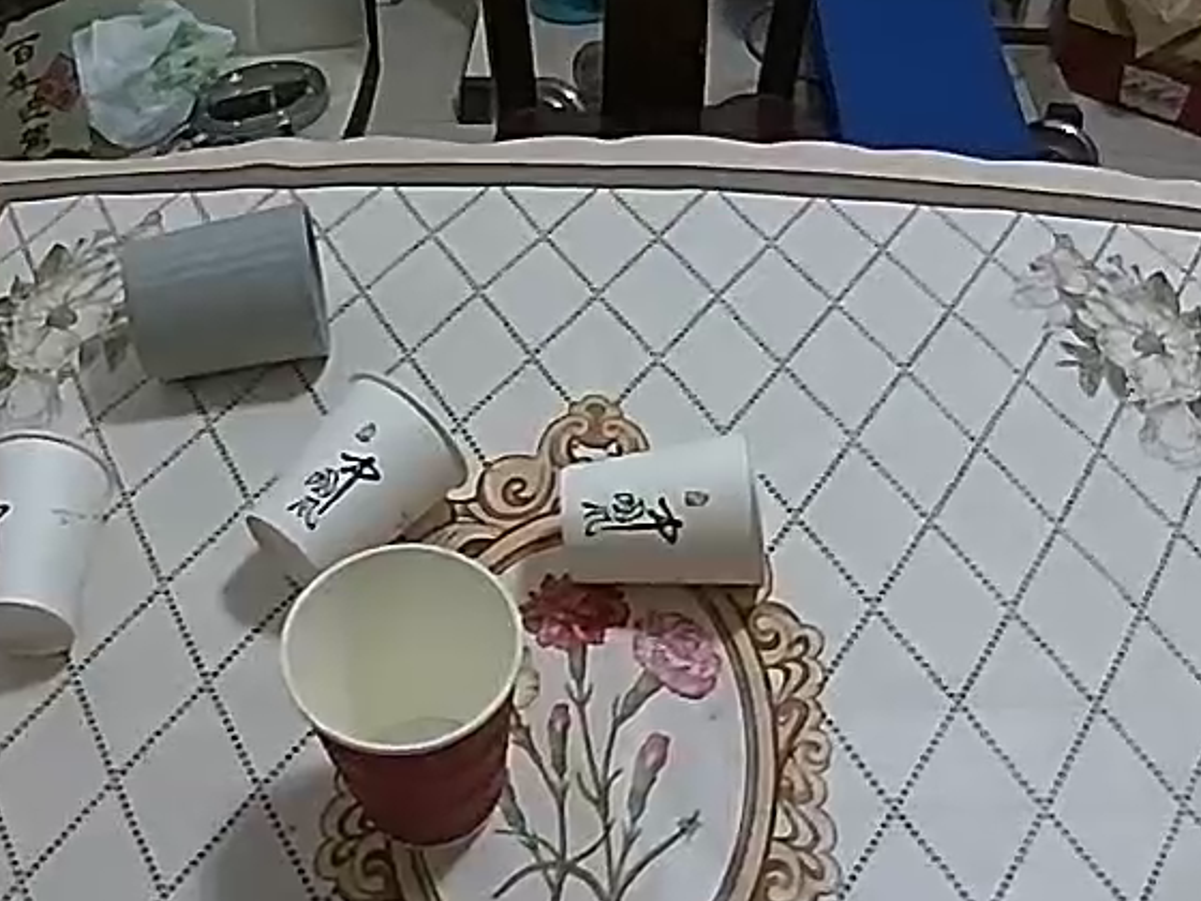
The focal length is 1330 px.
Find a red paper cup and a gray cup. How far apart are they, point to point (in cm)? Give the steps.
Red paper cup: pixel (402, 651), depth ≈ 48.1 cm
Gray cup: pixel (234, 292), depth ≈ 65.2 cm
Difference in the image plane ≈ 21.1 cm
Depth difference = 65.2 − 48.1 = 17.1 cm
Distance = √(difference in the image plane² + depth difference²) = √(21.1² + 17.1²) = 27.2 cm
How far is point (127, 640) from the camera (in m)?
0.599
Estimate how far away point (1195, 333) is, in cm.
75.4
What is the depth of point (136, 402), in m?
0.695
